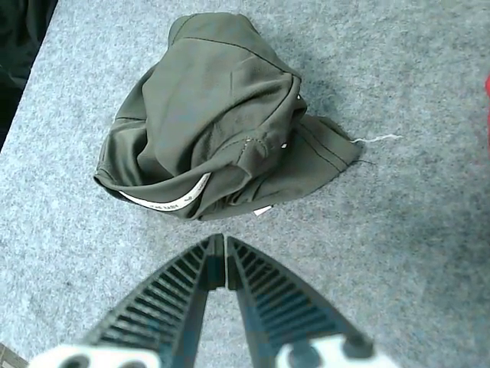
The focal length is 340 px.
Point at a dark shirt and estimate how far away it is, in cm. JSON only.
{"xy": [214, 116], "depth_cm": 19.4}
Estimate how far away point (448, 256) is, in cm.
20.3
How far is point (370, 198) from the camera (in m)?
0.23
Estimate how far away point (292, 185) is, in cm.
23.5
